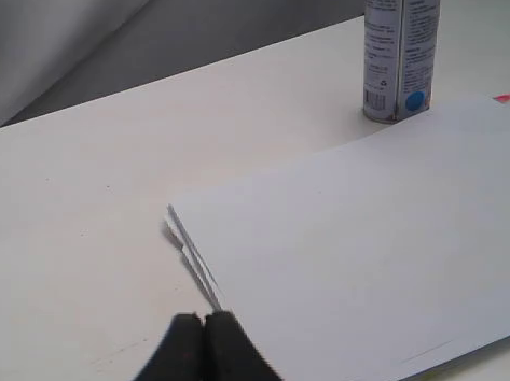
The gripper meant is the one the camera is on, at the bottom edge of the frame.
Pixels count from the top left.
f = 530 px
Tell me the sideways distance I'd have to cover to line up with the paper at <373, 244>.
right by 4.6 inches
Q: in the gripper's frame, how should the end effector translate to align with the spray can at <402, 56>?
right by 6.9 inches, up by 2.0 inches
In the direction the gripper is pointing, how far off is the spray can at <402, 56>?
15.2 inches
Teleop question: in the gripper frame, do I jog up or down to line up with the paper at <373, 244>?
down
